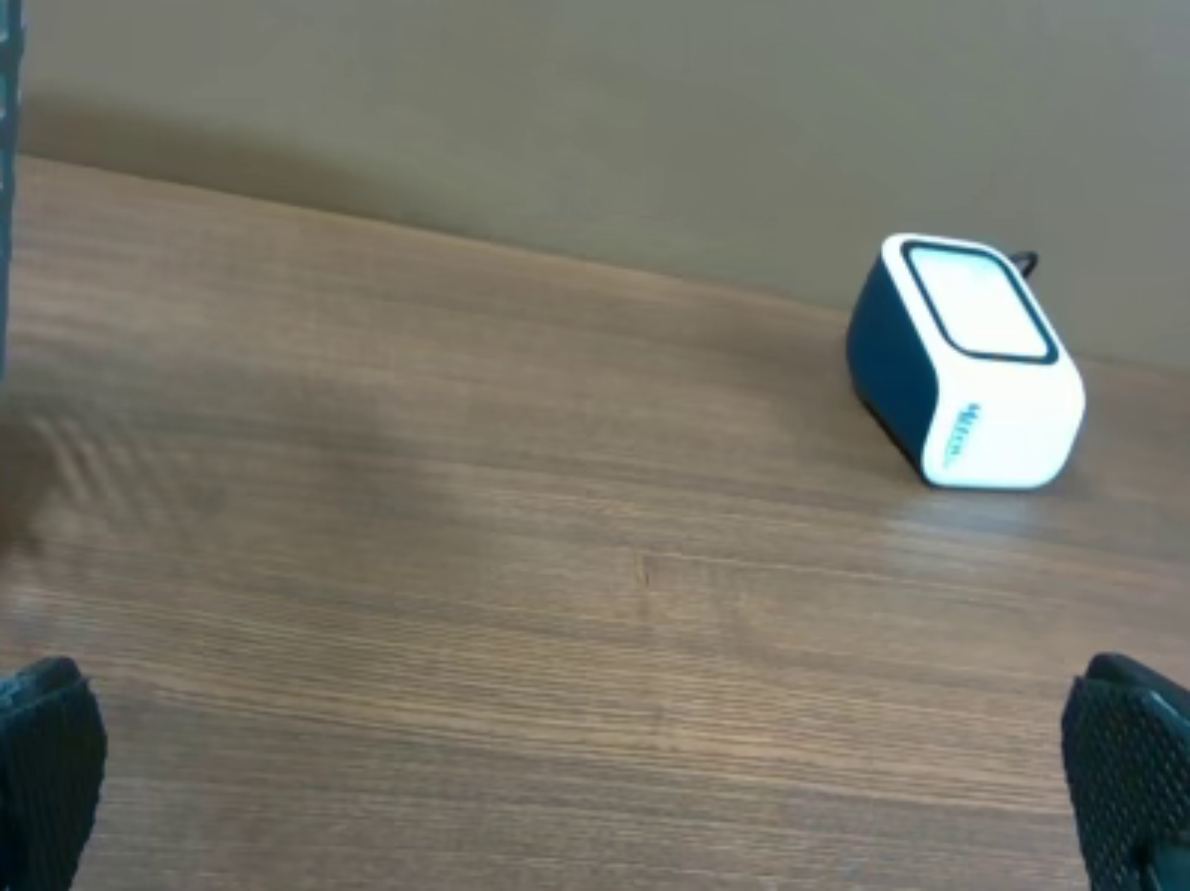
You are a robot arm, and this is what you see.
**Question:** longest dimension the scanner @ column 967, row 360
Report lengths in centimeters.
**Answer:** 14.7 cm.

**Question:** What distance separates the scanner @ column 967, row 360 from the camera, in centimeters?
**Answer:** 46.8 cm.

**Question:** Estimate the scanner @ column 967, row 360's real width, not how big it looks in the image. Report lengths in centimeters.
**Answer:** 10.0 cm.

